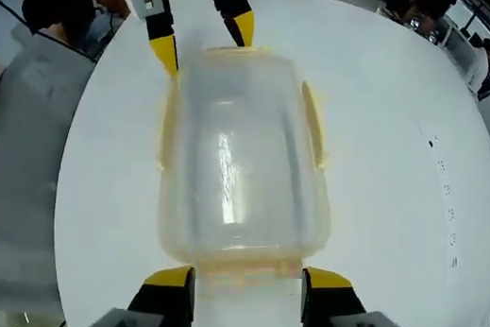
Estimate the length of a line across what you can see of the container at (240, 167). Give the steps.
Actual size ≈ 17.5 cm
Opposite edges: (160, 159), (322, 159)
Apparent size = 322 - 160 = 162 px
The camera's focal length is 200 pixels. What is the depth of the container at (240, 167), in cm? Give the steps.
Distance = focal length × actual size / apparent size = 200 × 17.5 / 162 = 21.6 cm
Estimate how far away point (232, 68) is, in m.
0.24
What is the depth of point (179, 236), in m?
0.18
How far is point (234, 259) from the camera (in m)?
0.17
